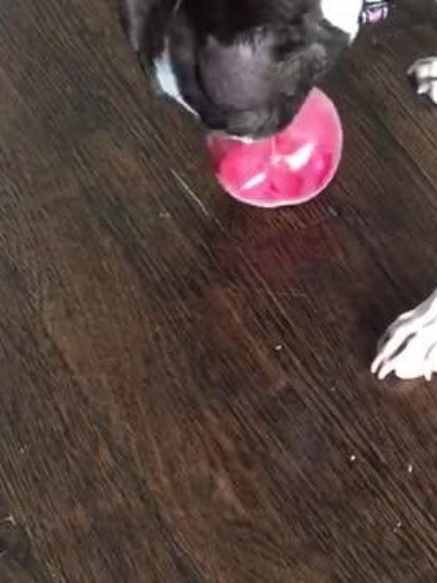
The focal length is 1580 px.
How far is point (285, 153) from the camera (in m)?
1.372
